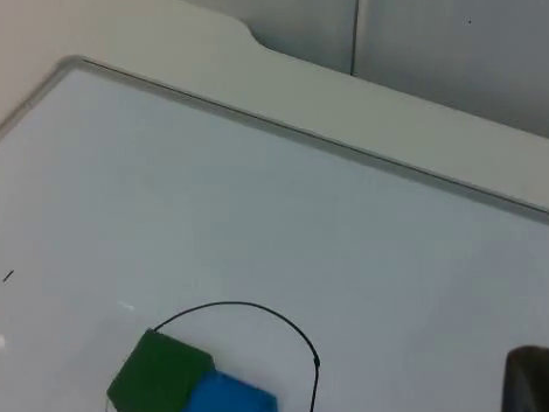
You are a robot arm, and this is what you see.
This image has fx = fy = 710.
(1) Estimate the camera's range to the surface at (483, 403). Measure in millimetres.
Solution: It's about 488 mm away.
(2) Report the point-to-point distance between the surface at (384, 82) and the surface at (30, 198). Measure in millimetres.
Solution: I get 366 mm.
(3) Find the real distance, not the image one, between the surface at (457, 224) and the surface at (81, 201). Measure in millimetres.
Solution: About 317 mm, straight-line.
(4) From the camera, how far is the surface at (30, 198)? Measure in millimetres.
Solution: Roughly 619 mm from the viewpoint.
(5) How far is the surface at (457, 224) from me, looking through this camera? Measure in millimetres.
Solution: That's 581 mm.
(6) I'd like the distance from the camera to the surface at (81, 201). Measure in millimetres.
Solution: Somewhere near 614 mm.
